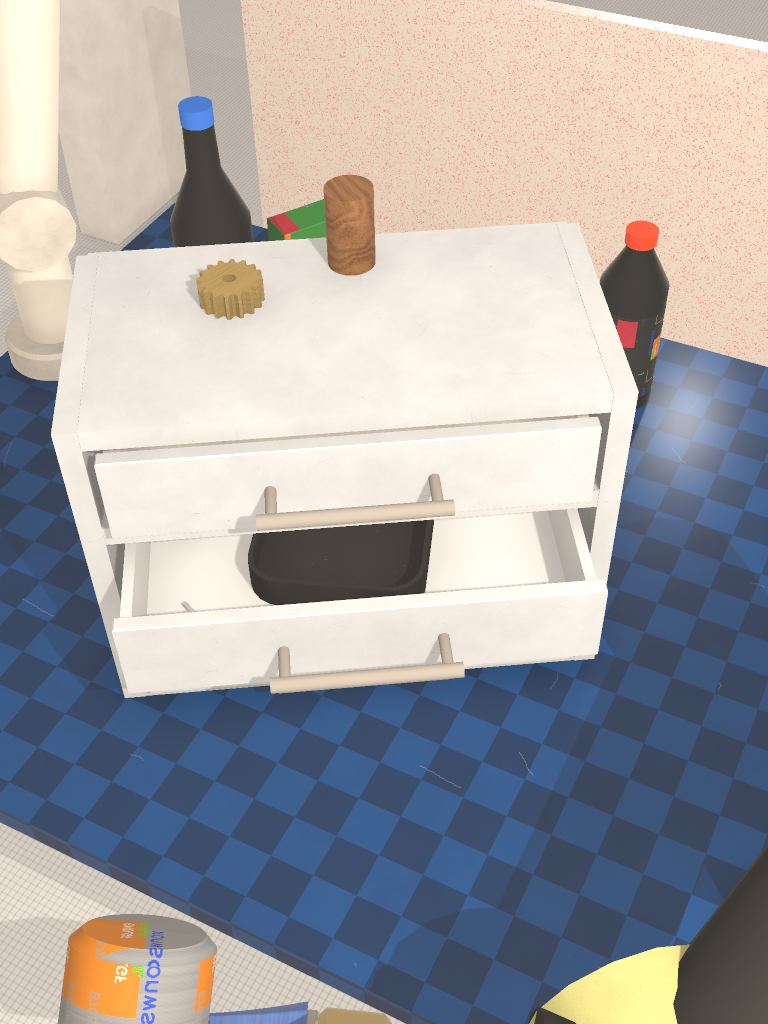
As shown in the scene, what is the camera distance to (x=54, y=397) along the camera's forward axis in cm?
129.2

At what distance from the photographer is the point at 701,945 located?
2.010 feet

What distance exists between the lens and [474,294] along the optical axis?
0.92m

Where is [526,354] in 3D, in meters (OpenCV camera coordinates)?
(0.099, -0.109, 0.866)

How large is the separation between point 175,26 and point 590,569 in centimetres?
208.3

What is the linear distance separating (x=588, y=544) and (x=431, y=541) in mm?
123

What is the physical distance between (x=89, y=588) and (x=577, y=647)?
452mm

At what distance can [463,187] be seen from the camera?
62.64 inches

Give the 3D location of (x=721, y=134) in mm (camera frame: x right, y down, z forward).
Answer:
(374, -418, 1386)

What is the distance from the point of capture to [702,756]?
0.98 meters

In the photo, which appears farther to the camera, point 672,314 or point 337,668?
point 672,314

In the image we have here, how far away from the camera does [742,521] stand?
1.15 m

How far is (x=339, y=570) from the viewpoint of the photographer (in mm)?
966

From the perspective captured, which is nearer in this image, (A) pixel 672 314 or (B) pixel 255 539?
(B) pixel 255 539

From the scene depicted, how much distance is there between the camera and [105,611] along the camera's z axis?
0.95 meters

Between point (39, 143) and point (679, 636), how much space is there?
72.6 centimetres

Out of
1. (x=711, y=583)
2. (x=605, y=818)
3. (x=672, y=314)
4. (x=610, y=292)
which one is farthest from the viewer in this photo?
(x=672, y=314)
